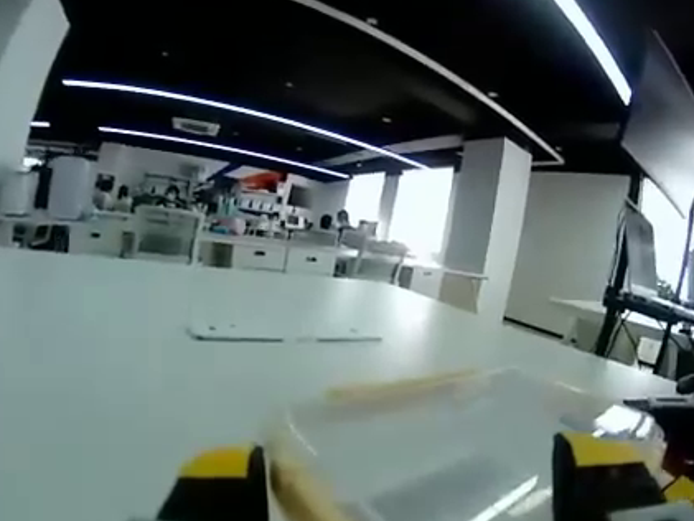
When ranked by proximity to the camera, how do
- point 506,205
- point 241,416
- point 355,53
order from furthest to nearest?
point 506,205 → point 355,53 → point 241,416

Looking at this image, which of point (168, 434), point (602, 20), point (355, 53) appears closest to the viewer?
point (168, 434)

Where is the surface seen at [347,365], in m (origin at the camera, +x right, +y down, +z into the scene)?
(-0.002, 0.129, 0.419)

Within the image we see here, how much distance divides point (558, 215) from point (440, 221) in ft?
6.181

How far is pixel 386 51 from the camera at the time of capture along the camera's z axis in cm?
309.0

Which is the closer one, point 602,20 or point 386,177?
point 602,20

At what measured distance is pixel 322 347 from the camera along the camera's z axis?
472 mm

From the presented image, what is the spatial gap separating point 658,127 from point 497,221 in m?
3.760

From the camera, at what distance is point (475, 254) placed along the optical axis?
426.6 cm

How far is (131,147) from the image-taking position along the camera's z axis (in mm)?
5467

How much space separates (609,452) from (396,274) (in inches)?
115.77

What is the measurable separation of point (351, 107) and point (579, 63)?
308.6cm

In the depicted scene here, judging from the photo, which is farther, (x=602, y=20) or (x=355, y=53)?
(x=355, y=53)

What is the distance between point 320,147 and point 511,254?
12.910ft

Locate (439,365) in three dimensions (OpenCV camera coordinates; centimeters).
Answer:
(12.7, 14.7, 45.9)

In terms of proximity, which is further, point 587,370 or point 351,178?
point 351,178

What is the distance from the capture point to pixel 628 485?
1.89 inches

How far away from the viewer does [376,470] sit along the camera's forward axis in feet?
0.687

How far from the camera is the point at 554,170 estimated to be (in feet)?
14.873

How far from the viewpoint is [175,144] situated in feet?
19.118

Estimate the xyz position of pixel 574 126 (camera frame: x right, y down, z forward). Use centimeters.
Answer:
(274.4, -176.1, 342.4)

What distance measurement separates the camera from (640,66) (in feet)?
1.591

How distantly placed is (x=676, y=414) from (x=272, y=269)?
8.044 feet
